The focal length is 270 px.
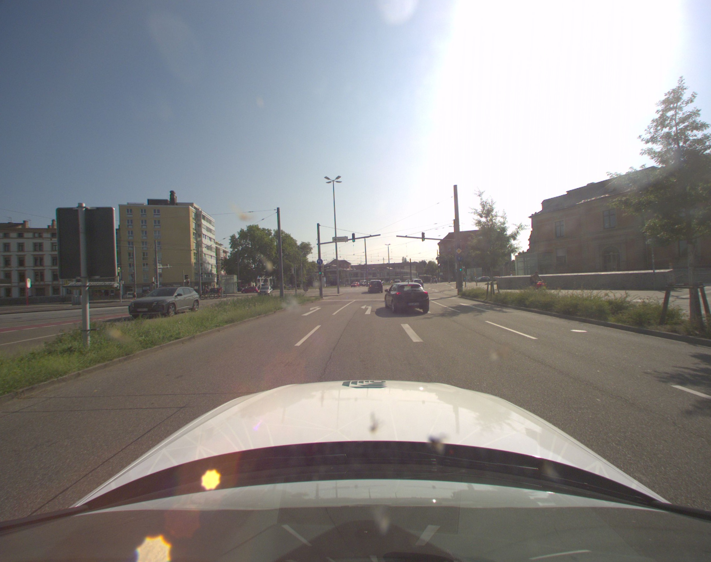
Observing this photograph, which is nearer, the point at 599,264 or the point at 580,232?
the point at 599,264

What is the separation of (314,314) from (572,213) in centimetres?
4350

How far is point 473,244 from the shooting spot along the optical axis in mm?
19056

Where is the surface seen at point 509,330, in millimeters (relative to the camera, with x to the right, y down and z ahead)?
(4375, 1487, 7794)

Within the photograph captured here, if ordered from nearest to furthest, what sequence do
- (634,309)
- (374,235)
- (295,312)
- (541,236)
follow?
1. (634,309)
2. (295,312)
3. (374,235)
4. (541,236)

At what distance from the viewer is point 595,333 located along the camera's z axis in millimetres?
7184

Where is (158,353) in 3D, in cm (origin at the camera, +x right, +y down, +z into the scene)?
(-455, 163, 599)

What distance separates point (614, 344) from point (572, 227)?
42373mm

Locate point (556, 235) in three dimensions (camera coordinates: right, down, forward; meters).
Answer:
(30.01, -6.68, 40.76)

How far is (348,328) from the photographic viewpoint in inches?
342

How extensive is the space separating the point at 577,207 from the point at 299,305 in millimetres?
42451

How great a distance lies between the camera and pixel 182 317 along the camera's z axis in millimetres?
10887

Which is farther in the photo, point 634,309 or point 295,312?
point 295,312

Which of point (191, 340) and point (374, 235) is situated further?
point (374, 235)

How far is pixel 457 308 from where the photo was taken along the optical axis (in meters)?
14.2

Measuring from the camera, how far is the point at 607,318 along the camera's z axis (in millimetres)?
8606

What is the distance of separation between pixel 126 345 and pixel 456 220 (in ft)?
86.7

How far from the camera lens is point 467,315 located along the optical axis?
11.3 meters

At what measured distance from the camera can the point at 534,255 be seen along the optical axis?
34883mm

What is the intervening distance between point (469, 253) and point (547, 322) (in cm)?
1176

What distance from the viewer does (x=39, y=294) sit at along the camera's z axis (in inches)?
2447

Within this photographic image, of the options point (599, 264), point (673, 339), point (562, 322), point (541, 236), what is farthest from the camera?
point (541, 236)

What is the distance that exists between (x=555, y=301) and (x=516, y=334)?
5.46 m
